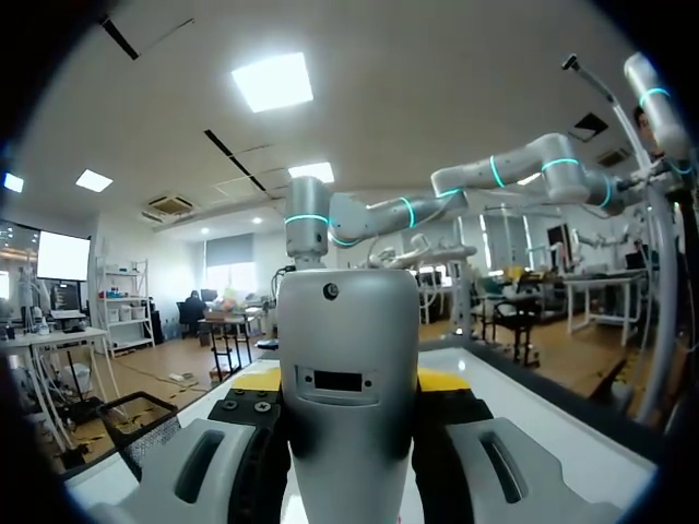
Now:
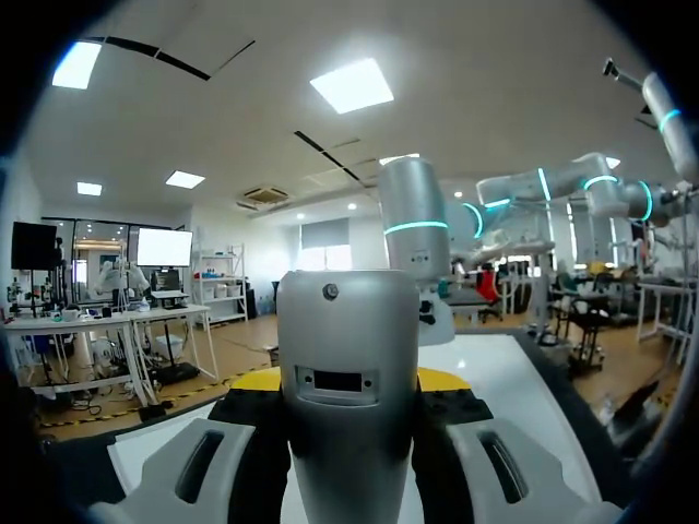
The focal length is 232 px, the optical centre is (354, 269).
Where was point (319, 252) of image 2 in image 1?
[223, 271]
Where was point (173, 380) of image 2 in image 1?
[85, 418]
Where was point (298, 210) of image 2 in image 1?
[203, 223]
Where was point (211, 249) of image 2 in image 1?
[115, 264]
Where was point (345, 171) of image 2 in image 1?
[252, 181]
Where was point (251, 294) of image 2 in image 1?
[157, 316]
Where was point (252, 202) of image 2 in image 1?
[157, 213]
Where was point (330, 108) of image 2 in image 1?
[246, 105]
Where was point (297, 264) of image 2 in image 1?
[202, 284]
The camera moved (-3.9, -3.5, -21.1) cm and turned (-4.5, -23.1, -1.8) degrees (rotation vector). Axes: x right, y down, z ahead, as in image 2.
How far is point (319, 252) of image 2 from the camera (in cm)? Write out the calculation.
In image 1: (223, 271)
Lens distortion: too large to triangulate
Depth ≈ 568.4 cm
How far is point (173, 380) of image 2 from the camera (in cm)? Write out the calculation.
In image 1: (85, 418)
Lens distortion: too large to triangulate
Depth ≈ 150.6 cm
